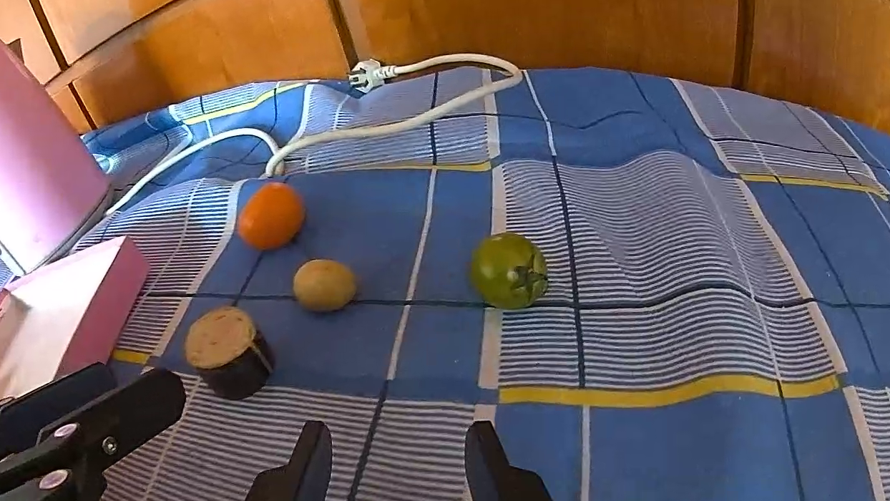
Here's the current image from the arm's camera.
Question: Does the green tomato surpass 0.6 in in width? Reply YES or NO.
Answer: YES

